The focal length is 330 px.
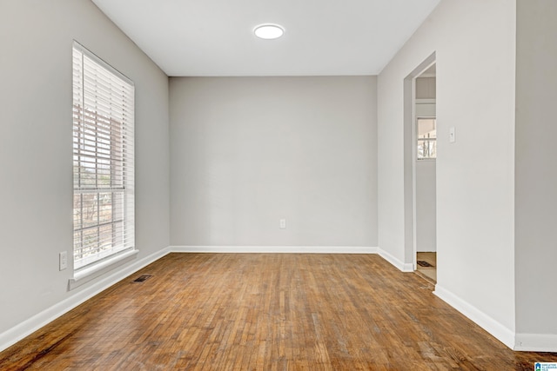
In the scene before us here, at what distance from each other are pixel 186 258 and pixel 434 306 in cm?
297

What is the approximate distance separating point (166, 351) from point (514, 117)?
2.38 metres

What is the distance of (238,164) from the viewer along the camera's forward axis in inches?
185

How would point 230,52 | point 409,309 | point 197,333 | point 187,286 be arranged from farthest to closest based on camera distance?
point 230,52 → point 187,286 → point 409,309 → point 197,333

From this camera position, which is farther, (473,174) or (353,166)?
(353,166)

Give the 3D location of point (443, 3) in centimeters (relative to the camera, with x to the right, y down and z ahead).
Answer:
(136, -151, 270)

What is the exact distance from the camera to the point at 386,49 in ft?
12.2

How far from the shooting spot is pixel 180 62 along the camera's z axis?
413 cm

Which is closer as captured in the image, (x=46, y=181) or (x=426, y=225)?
(x=46, y=181)

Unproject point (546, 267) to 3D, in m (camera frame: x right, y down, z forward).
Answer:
(1.51, 0.46, 1.85)

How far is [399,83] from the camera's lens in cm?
373

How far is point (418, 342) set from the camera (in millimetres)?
1967

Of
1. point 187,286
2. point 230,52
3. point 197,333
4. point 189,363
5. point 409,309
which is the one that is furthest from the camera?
point 230,52

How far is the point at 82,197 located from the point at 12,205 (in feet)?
2.32

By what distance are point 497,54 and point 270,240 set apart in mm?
3425

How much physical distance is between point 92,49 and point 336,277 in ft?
10.1

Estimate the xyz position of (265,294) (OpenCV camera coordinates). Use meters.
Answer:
(-0.12, 0.95, 2.86)

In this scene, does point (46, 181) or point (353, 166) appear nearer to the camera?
point (46, 181)

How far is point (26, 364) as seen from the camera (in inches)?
67.5

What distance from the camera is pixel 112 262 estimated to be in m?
3.04

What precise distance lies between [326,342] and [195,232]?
3.12m

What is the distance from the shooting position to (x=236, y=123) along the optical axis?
15.4 ft

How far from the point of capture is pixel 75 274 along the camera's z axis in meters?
2.56
